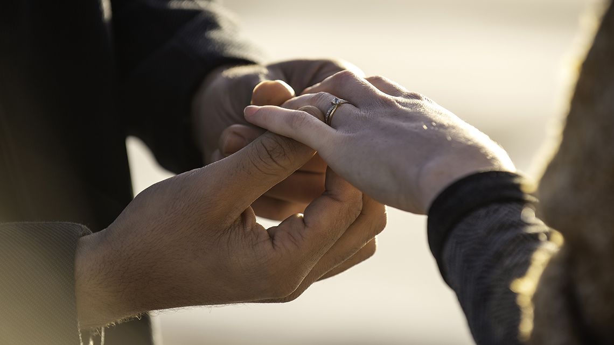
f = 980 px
Give me the depth of the ribbed knit cuff located at column 471, row 202. In cm, please. A rough figure will do. Say it as you would aloud.

eighty-one centimetres

is point column 27, row 12 behind point column 378, row 122 depth-wise
True or false?

true

What's the camera's distance to point column 190, row 199 in cm? A rough figure will do. Say it as you would aloud.

one hundred two centimetres

Distance from camera to point column 270, row 166: does it exceed 52 centimetres? True or false?

true

I need the actual distance from the ribbed knit cuff located at column 471, row 202 to point column 378, row 122, not the on-screen one. In cm, please. A rough figure will do. Say it as you would aloud.

twenty centimetres

what's the real distance point column 190, row 199 to point column 270, row 166
In cm, please. A rough figure will do. Say it as you would aloud.

nine centimetres

